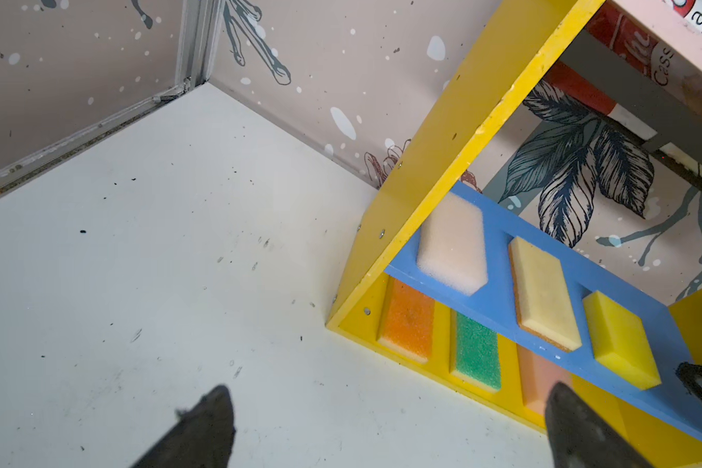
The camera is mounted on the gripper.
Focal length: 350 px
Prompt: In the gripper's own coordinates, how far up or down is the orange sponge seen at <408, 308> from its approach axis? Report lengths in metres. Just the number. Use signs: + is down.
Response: 0.244

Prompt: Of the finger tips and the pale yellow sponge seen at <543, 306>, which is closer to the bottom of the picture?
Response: the finger tips

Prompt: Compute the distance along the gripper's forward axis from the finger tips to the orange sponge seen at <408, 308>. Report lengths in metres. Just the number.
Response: 0.294

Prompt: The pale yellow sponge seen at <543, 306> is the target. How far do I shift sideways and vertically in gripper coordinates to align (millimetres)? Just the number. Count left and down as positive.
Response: -176, 185

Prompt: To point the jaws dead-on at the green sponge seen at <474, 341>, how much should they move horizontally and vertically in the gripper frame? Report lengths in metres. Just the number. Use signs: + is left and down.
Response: -0.125, 0.296

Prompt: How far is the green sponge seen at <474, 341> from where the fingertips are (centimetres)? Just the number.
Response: 43.2

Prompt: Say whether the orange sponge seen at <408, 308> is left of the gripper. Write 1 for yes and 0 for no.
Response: 0

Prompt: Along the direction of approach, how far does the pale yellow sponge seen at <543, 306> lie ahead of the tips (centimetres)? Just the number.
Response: 23.2

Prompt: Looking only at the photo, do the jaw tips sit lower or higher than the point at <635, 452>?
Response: higher

